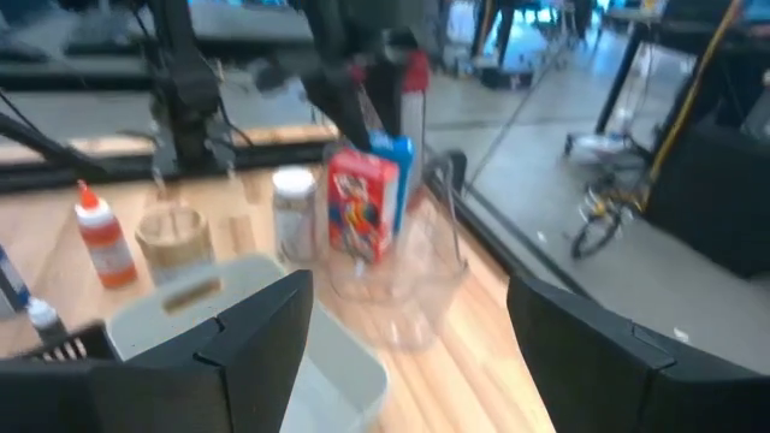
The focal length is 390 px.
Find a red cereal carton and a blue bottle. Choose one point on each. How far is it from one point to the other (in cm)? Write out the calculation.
Red cereal carton: pixel (362, 173), depth ≈ 43.8 cm
Blue bottle: pixel (394, 149), depth ≈ 47.0 cm
Offset across the image ≈ 4.9 cm
Depth offset = 47.0 − 43.8 = 3.2 cm
Distance = √(offset across the image² + depth offset²) = √(4.9² + 3.2²) = 5.9 cm
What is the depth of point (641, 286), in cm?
178.2
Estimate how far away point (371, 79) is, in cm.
39.0
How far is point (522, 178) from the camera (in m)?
2.570
